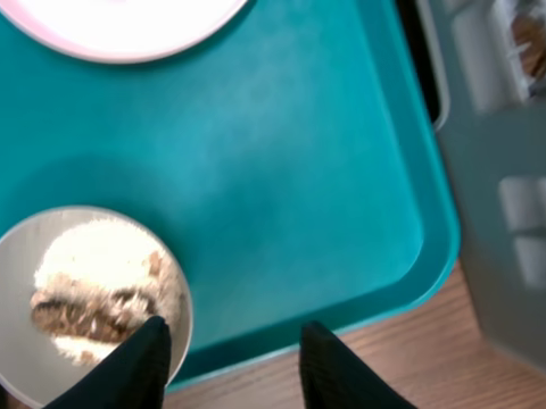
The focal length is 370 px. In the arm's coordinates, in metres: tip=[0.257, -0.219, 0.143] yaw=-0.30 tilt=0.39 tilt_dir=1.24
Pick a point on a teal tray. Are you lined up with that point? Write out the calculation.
Teal tray: pixel (251, 142)
Spot straight below the gripper: (232, 242)
Error right in the picture ≈ 0.012 m
Error up in the picture ≈ 0.063 m
Picture right, in the arm's axes = (cos(yaw), sin(yaw)) = (cos(-0.30), sin(-0.30)) = (0.955, -0.296)
Picture up, in the arm's axes = (-sin(yaw), cos(yaw)) = (0.296, 0.955)
Move = error right * picture right + error up * picture up = 0.012 * (0.955, -0.296) + 0.063 * (0.296, 0.955) = (0.030, 0.057) m
New position = tip + move = (0.257, -0.219) + (0.030, 0.057) = (0.287, -0.162) m
Length of the move = sqrt(0.030^2 + 0.057^2) = 0.064 m
Lined up (within 0.02 m)? 0.064 >= 0.02, so no
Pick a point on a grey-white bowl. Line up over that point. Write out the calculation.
Grey-white bowl: pixel (36, 374)
Spot straight below the gripper: (232, 242)
Error right in the picture ≈ -0.116 m
Error up in the picture ≈ -0.076 m
Picture right, in the arm's axes = (cos(yaw), sin(yaw)) = (cos(-0.30), sin(-0.30)) = (0.955, -0.296)
Picture up, in the arm's axes = (-sin(yaw), cos(yaw)) = (0.296, 0.955)
Move = error right * picture right + error up * picture up = -0.116 * (0.955, -0.296) + (-0.076) * (0.296, 0.955) = (-0.133, -0.038) m
New position = tip + move = (0.257, -0.219) + (-0.133, -0.038) = (0.124, -0.257) m
Length of the move = sqrt((-0.133)^2 + (-0.038)^2) = 0.138 m
Already lined up (within 0.02 m)? 0.138 >= 0.02, so no
